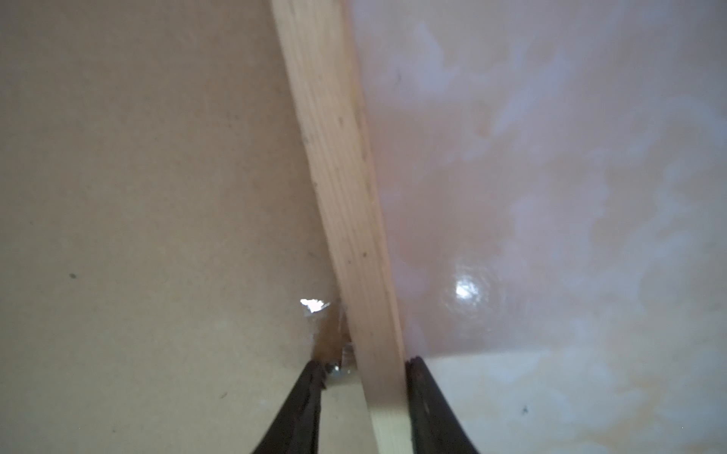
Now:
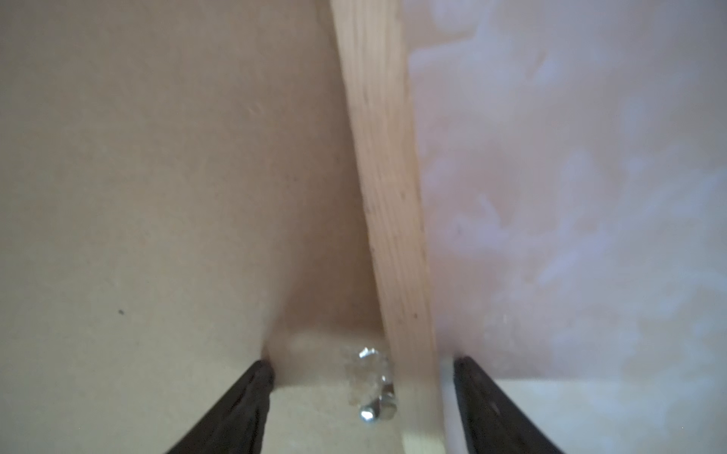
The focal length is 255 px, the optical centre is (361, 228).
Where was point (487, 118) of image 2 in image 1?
out of view
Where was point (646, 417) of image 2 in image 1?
[661, 288]
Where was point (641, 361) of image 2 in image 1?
[658, 209]
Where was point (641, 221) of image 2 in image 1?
out of view
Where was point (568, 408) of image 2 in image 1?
[566, 284]
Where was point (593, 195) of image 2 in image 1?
out of view
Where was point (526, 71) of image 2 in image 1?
out of view
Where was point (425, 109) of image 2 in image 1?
out of view
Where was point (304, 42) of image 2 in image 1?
out of view
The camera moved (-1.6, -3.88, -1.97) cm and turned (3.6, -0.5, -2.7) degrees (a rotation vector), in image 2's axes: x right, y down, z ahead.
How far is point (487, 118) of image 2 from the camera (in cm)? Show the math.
Same point in image 1: out of view, so can't triangulate
Depth ~ 7.0 cm
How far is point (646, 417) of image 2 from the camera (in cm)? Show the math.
Same point in image 1: (661, 288)
Lens distortion: small, but non-square pixels can throw off triangulation
Depth ~ 9.1 cm
